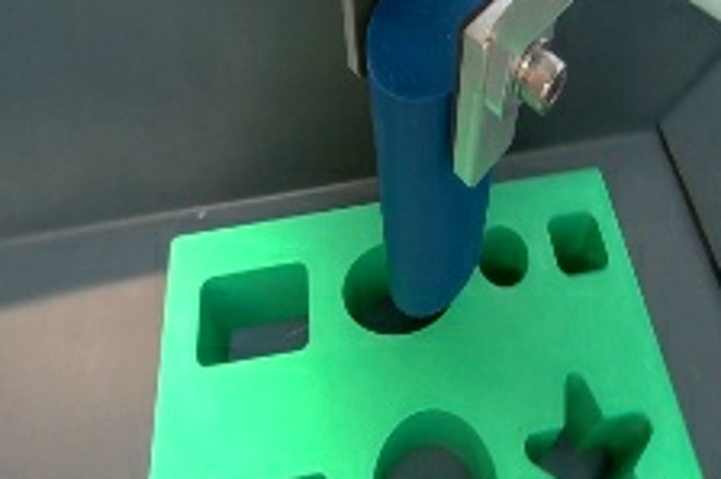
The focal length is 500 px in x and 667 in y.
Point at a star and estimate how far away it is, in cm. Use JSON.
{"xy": [597, 458], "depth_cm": 25.7}
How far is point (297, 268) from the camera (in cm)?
25.4
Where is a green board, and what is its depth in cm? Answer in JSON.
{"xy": [281, 397], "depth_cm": 22.3}
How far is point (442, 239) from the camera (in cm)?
18.2
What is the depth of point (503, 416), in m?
0.219
